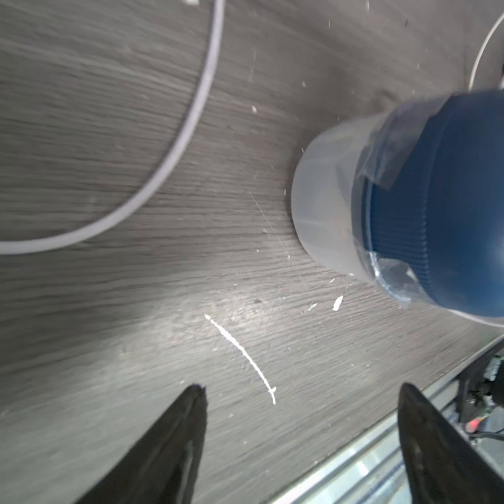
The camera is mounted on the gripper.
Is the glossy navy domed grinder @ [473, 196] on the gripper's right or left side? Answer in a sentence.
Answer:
The side of the gripper that the glossy navy domed grinder @ [473, 196] is on is the right.
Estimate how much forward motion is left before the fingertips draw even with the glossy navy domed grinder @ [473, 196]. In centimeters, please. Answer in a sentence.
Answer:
Moving straight along its axis, the tool tip reaches the level of the glossy navy domed grinder @ [473, 196] after 2.4 centimeters.
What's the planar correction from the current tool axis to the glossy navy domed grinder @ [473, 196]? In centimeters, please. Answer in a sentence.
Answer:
To center the glossy navy domed grinder @ [473, 196] on the tool axis, the gripper moves 5.6 centimeters right and 6.0 centimeters up.
